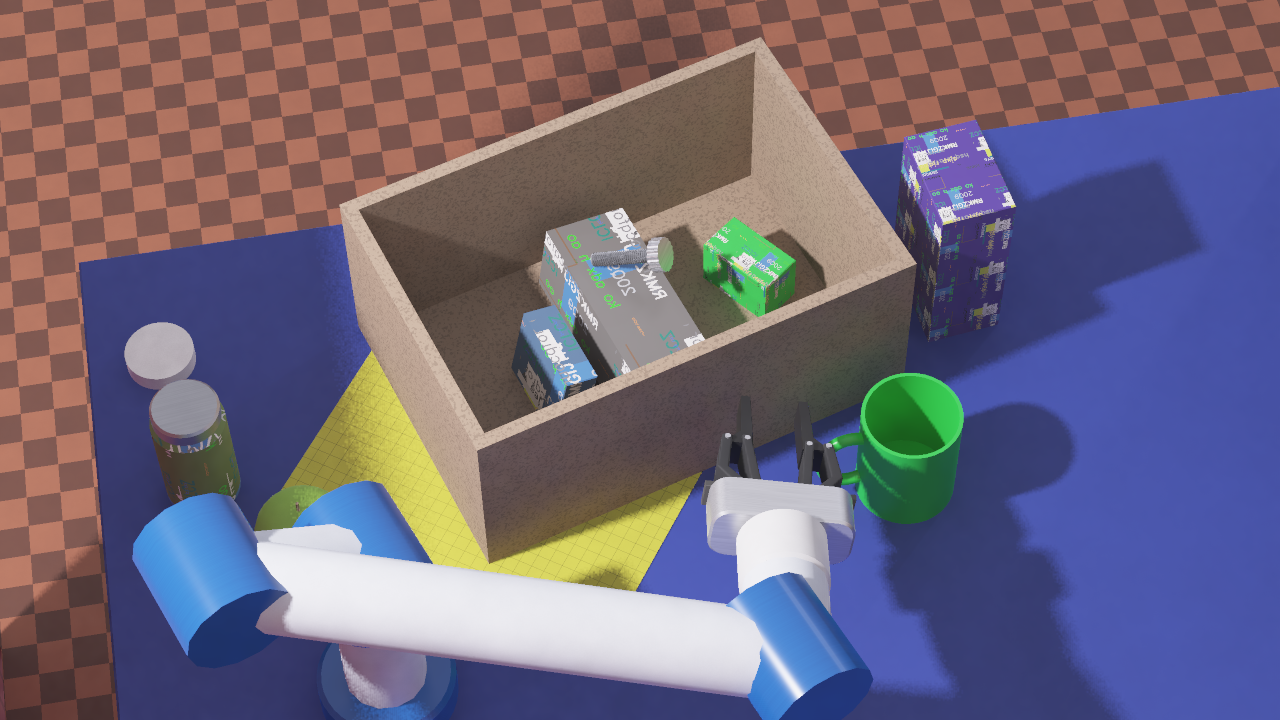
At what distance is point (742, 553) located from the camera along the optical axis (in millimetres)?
2155

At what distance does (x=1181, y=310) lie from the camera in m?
2.506

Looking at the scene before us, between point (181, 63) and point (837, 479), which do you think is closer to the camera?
point (837, 479)

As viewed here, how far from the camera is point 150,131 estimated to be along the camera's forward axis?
345.6 cm

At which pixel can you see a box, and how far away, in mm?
(749, 268), 2470 mm

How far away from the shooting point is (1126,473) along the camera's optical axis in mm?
2417

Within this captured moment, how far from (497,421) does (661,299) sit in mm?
169

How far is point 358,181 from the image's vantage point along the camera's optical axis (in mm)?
3411

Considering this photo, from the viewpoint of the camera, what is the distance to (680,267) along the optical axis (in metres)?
2.532

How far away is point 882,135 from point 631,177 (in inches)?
38.79

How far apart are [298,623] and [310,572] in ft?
0.118

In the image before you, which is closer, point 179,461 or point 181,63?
point 179,461

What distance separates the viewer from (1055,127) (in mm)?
2618

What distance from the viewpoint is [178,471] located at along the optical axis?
2.342 metres

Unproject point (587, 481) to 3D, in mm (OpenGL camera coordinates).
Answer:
(-41, -96, -2347)

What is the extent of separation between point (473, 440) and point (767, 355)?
251 mm

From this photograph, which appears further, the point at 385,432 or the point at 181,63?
the point at 181,63

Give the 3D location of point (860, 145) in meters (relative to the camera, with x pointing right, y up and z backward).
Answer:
(0.255, 0.248, -3.433)

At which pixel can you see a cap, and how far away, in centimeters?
(160, 355), 247.3 centimeters
